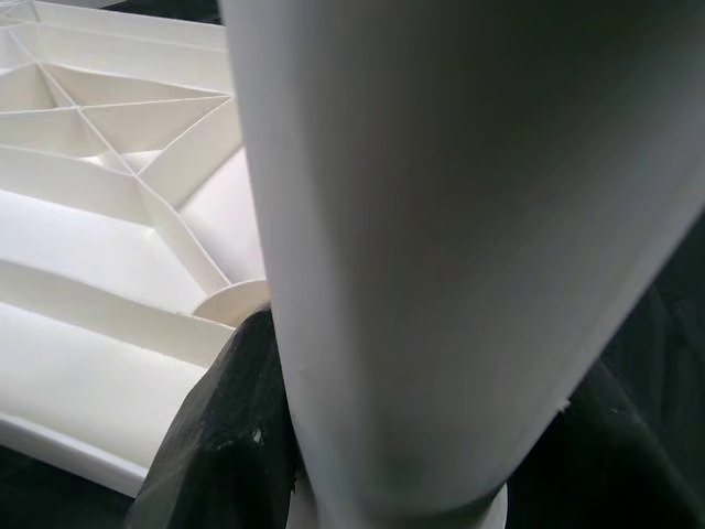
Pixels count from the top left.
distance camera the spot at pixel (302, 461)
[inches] 2.5 in
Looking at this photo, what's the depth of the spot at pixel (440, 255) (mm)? 51 mm
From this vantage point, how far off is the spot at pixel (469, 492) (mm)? 58 mm
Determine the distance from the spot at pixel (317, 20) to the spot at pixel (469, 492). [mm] 59 mm
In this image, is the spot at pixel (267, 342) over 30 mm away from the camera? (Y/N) Y
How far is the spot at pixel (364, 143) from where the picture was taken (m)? 0.048 m
